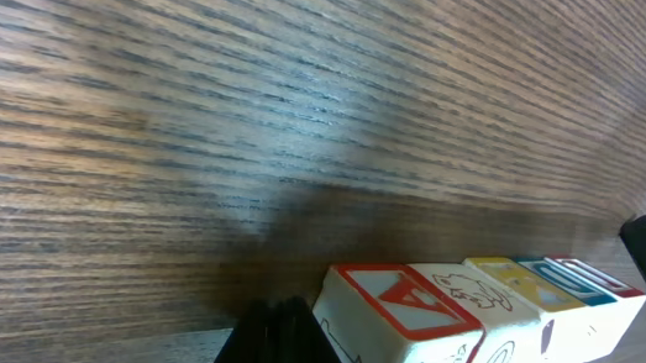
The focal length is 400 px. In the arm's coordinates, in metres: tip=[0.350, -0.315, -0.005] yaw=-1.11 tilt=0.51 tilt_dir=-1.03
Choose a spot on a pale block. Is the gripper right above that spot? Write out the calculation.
Pale block: at (404, 335)
Spot straight below the gripper: (267, 302)
Error right in the image ≈ 0.018 m
Error up in the image ≈ 0.005 m, after correcting for the viewing angle (in raw pixels, the point is below the landing spot)
Image right, in the arm's axes = (cos(yaw), sin(yaw)) = (cos(-1.11), sin(-1.11)) = (0.445, -0.896)
Image up, in the arm's axes = (-sin(yaw), cos(yaw)) = (0.896, 0.445)
Move = error right × image right + error up × image up = 0.018 × (0.445, -0.896) + 0.005 × (0.896, 0.445) = (0.012, -0.014) m
New position = tip + move = (0.350, -0.315) + (0.012, -0.014) = (0.362, -0.329) m
Length of the move = √(0.012² + (-0.014)²) = 0.018 m
Lined up (within 0.02 m)? 0.018 < 0.02, so yes
